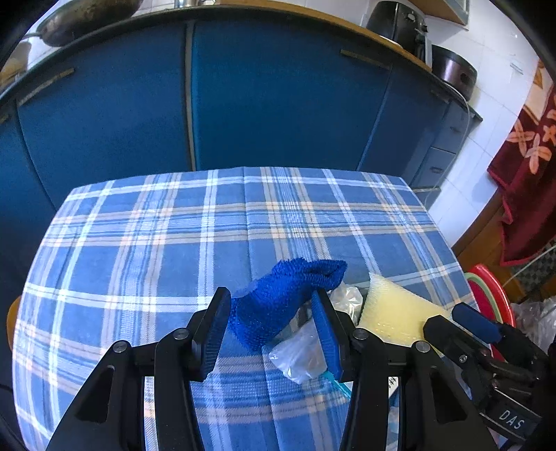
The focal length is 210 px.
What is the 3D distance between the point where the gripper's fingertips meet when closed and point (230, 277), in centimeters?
5.3

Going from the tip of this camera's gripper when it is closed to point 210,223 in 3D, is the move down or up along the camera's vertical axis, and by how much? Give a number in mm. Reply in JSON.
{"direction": "up", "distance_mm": 48}

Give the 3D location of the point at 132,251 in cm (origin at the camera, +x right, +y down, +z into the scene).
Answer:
(-13.3, 1.3, 17.1)

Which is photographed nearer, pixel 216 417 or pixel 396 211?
pixel 216 417

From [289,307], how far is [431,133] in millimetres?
858

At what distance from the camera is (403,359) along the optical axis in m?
0.062

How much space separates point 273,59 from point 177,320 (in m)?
0.418

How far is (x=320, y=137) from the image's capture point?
18.43 inches

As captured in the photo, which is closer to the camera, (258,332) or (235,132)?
(258,332)

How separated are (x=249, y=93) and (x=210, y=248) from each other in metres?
0.316

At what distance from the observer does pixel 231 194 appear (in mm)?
233

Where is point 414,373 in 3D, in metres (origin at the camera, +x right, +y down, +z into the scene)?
(0.049, 0.047, 0.051)

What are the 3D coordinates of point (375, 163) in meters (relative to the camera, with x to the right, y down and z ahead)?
(0.329, -0.239, 0.606)

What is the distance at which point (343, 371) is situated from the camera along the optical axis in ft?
0.207

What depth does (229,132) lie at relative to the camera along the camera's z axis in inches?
15.16

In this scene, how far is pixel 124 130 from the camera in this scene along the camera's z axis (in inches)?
11.37

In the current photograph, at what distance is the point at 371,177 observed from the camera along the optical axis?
0.296m

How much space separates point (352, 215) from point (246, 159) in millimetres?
299

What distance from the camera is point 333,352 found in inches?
2.92

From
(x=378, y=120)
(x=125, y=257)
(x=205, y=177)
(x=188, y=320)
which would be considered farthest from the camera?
(x=378, y=120)

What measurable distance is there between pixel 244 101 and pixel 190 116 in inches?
4.15

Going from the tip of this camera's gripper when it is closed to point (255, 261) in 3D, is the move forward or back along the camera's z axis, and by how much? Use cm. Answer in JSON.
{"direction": "forward", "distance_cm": 5.2}

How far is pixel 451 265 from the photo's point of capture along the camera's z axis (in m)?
0.204

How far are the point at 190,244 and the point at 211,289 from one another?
0.050 metres

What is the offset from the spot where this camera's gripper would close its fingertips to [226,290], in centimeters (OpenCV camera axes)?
(-2.6, -0.5, -1.6)

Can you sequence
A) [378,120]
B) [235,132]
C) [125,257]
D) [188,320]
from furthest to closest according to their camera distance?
[378,120]
[235,132]
[125,257]
[188,320]

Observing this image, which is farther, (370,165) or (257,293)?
(370,165)
